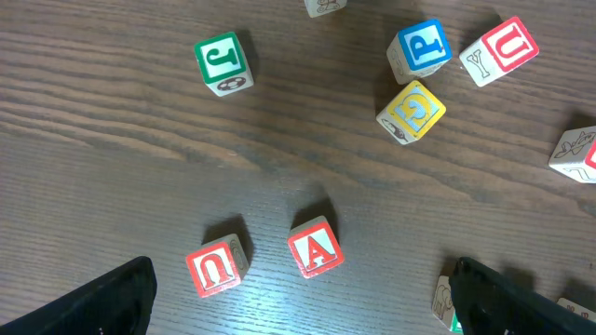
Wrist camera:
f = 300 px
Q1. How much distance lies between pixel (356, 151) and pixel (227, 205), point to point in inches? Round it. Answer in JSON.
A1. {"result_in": 4}

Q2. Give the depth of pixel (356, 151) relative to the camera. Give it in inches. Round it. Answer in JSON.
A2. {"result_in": 9}

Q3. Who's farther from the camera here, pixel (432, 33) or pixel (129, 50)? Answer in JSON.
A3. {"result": "pixel (129, 50)"}

